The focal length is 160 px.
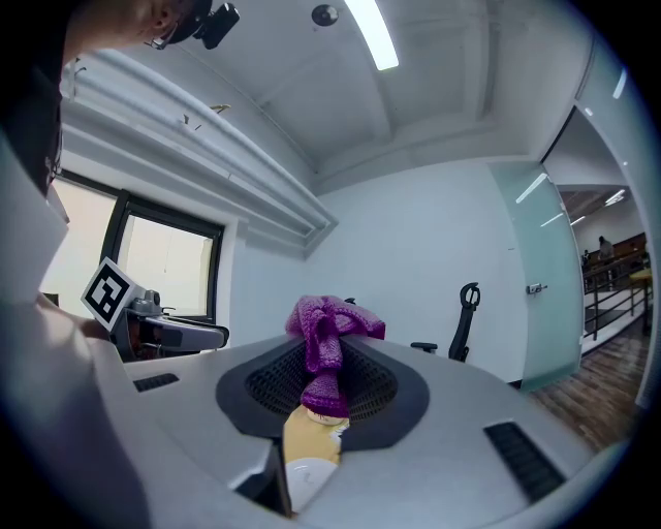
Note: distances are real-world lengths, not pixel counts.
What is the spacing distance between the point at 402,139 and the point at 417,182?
2.858 ft

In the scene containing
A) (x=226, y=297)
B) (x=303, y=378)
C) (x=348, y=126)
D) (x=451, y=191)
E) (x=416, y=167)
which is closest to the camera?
(x=303, y=378)

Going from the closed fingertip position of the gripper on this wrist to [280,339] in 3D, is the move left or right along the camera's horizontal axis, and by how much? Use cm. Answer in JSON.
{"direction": "left", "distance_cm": 2.1}

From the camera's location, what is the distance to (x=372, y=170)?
1909 millimetres

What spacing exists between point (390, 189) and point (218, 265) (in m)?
2.017

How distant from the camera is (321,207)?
159.5cm

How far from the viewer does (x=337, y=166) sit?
2.236 m

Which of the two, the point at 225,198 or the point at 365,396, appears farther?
the point at 225,198

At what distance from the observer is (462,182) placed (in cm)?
126.4

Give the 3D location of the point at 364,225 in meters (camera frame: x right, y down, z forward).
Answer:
(0.458, -0.397, 1.769)

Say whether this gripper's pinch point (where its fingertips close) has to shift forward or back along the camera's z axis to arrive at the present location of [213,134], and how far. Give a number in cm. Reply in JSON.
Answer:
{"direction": "forward", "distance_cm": 60.1}

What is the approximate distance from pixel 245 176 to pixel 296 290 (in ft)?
4.394

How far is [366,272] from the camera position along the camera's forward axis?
5.408 ft

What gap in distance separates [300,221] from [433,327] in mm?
1859

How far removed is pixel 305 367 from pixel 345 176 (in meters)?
2.418

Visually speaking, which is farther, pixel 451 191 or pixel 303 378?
pixel 451 191

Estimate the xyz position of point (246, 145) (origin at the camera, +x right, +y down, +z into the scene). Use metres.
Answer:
(-0.493, -0.722, 0.794)

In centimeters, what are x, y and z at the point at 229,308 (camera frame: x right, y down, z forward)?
(-75.2, 38.7, 110.1)

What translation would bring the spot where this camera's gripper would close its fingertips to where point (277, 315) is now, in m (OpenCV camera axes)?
(-0.486, 0.529, 1.430)

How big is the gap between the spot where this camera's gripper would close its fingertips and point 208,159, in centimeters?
131.6

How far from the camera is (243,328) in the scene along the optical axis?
3.921 feet

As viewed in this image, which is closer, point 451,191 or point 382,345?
point 382,345

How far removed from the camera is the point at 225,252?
1258mm

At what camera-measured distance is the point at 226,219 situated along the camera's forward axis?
126.6cm

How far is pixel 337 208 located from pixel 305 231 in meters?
0.550

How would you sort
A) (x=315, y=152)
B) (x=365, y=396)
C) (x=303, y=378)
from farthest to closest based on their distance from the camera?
(x=315, y=152), (x=303, y=378), (x=365, y=396)

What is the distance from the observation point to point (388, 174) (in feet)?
5.826
